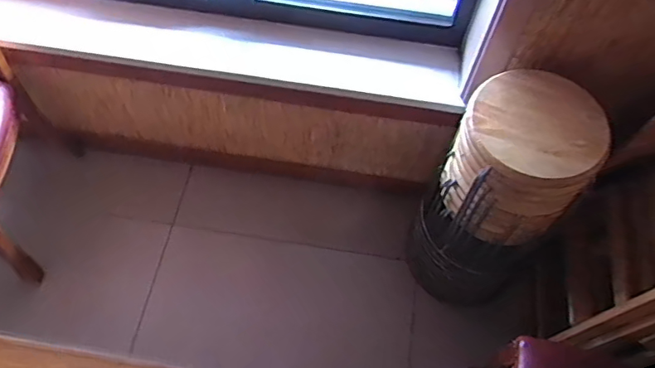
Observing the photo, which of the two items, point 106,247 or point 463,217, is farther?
point 106,247

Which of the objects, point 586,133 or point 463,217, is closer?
point 586,133

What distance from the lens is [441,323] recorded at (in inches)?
65.34

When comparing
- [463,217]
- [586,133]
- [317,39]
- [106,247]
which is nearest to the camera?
[586,133]

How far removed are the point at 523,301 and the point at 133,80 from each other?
1300mm

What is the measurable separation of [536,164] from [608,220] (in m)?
0.394

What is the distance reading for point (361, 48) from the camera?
1.437 metres

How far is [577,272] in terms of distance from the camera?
1.469 m

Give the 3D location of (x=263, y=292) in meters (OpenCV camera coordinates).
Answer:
(-0.207, 0.351, 1.709)

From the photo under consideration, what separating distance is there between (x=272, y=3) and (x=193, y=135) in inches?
19.58

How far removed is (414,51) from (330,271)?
71.1 cm

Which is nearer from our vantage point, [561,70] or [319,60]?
[561,70]

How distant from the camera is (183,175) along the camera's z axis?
1765 millimetres

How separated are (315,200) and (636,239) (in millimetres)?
947

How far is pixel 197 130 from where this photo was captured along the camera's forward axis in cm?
164.7

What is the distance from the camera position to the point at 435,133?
1463 millimetres

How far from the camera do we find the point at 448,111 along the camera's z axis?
1320 mm

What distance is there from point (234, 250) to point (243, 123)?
1.362 feet

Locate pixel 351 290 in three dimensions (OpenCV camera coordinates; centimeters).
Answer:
(7.7, 33.4, 166.2)

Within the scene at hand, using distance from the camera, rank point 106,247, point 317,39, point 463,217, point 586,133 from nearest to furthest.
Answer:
point 586,133, point 463,217, point 317,39, point 106,247

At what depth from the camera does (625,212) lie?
1.201 metres

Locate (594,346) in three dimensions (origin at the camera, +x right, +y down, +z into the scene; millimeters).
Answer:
(589, 357, 1169)

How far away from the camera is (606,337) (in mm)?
1136
